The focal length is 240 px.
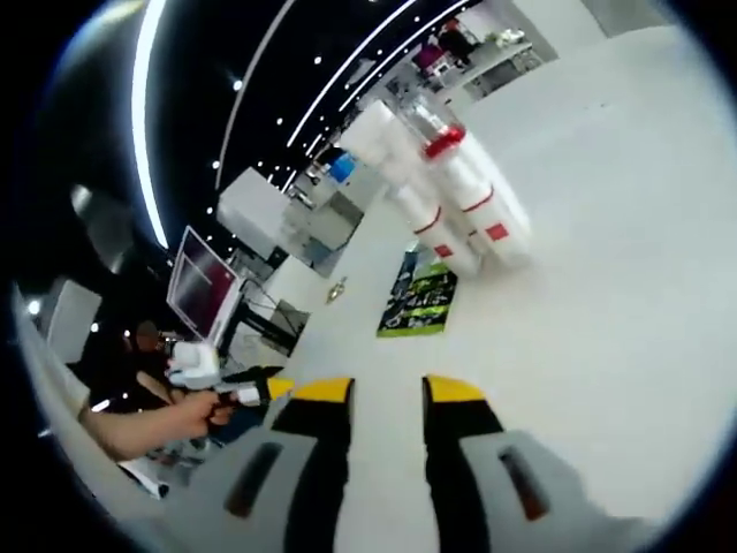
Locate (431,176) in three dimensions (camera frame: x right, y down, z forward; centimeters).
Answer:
(3.8, -7.8, 18.7)

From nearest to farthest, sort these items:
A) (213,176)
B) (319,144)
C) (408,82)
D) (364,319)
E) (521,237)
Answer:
1. (521,237)
2. (364,319)
3. (213,176)
4. (408,82)
5. (319,144)

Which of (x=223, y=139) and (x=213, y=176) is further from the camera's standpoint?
(x=213, y=176)

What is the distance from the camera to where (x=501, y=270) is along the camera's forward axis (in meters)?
0.21

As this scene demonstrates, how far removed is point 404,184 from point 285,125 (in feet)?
17.39

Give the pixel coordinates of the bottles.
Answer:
[451,194]

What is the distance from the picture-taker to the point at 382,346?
28.4 cm

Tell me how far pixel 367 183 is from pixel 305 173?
292.4 cm

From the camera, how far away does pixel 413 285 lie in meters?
0.31

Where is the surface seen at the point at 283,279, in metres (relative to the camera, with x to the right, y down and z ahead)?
(-0.857, 0.075, 1.903)

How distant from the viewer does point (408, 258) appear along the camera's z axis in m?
0.36

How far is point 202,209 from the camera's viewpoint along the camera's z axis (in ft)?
11.73

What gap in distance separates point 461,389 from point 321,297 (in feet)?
1.74

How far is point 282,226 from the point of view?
418.2 cm

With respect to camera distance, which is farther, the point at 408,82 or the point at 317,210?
the point at 408,82

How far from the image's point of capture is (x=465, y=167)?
15.3 centimetres

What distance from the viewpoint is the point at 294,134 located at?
4.56m

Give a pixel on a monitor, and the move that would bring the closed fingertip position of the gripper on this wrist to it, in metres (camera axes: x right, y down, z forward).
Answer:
[204,292], offset (-0.566, 0.011, 0.455)

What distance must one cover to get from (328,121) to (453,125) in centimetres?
582.7

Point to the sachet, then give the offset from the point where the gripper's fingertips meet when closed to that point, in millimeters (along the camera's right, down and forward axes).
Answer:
[422, 300], offset (31, -21, 150)
